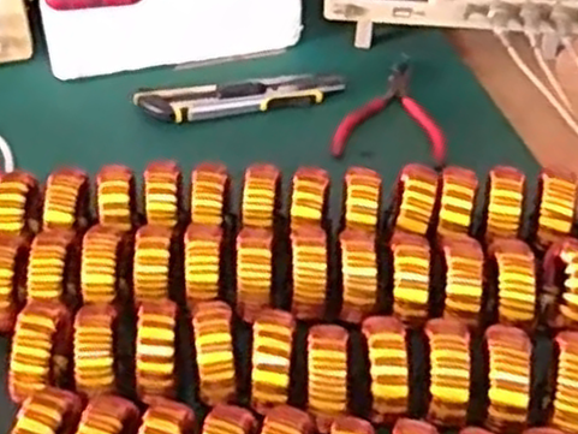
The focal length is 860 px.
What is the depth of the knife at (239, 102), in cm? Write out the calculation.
Edges: (136, 109), (344, 88)
Actual size across the view ~ 16.2 cm
Size in pixels = sqrt((344 - 136)**2 + (109 - 88)**2) = 209 px
Distance from the camera = focal length * actual size / size in pixels = 860 * 16.2 / 209 = 66.7 cm
